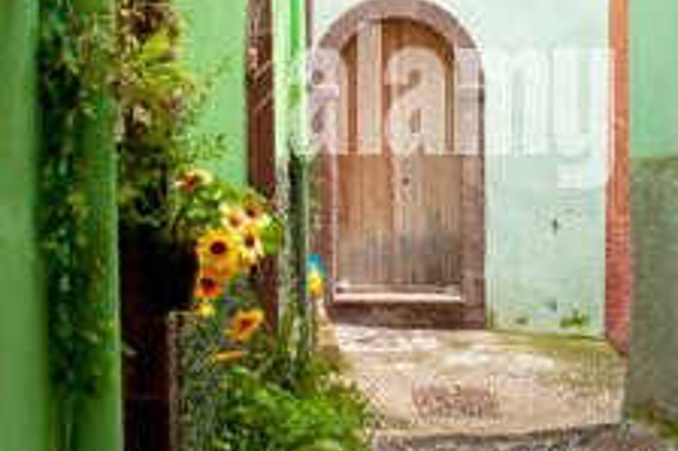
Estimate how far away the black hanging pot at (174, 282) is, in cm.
410.5
